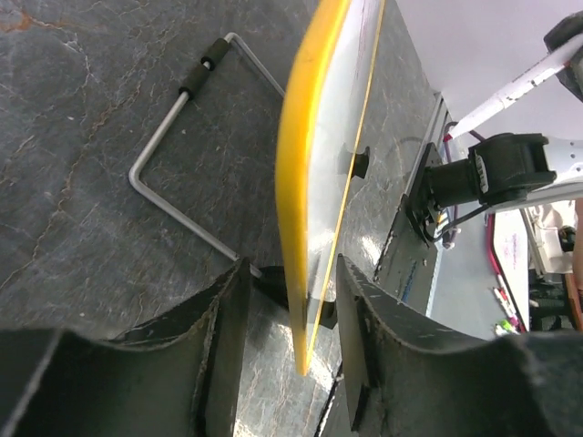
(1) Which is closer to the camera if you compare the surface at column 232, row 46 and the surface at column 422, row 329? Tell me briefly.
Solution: The surface at column 422, row 329, it seems.
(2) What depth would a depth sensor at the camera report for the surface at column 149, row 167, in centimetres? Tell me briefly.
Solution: The camera is 19.6 centimeters from the surface at column 149, row 167.
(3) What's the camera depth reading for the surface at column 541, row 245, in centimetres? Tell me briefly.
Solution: 137.6 centimeters.
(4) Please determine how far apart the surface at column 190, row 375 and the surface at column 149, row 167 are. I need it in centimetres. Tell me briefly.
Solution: About 15.2 centimeters.
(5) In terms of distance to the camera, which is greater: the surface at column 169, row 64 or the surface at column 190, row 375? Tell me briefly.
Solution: The surface at column 169, row 64, I'd say.
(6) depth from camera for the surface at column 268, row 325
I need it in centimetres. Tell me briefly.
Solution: Its depth is about 24.0 centimeters.
